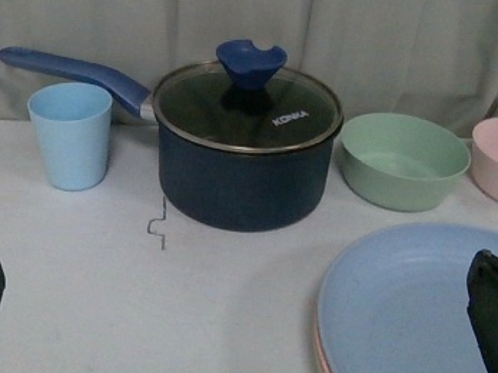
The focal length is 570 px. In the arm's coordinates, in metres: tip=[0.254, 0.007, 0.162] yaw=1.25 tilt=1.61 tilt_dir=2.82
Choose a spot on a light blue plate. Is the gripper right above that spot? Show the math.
Light blue plate: at (398, 343)
Where the gripper would land: below the picture
Offset right in the picture ≈ 0.156 m
Offset up in the picture ≈ 0.199 m
Picture right, in the arm's axes = (cos(yaw), sin(yaw)) = (cos(1.25), sin(1.25)) = (0.315, 0.949)
Picture up, in the arm's axes = (-sin(yaw), cos(yaw)) = (-0.949, 0.315)
Move = offset right × picture right + offset up × picture up = 0.156 × (0.315, 0.949) + 0.199 × (-0.949, 0.315) = (-0.140, 0.211) m
New position = tip + move = (0.254, 0.007) + (-0.140, 0.211) = (0.114, 0.218) m
Distance to move = √((-0.140)² + 0.211²) = 0.253 m
Lined up (within 0.02 m)? 0.253 ≥ 0.02, so no
